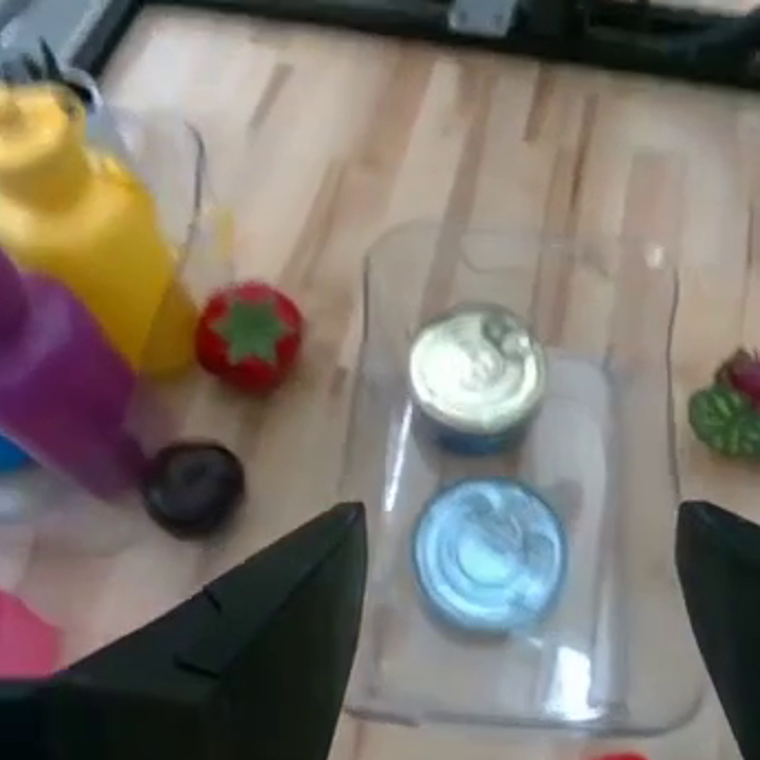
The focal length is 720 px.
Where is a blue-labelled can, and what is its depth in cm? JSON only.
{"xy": [479, 366], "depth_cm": 42.4}
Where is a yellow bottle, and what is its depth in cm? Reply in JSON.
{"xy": [76, 228], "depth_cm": 35.0}
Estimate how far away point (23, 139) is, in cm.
31.6
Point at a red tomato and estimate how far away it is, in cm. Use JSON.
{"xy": [252, 322], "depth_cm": 42.4}
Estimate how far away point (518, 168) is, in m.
0.557
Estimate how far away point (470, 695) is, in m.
0.386
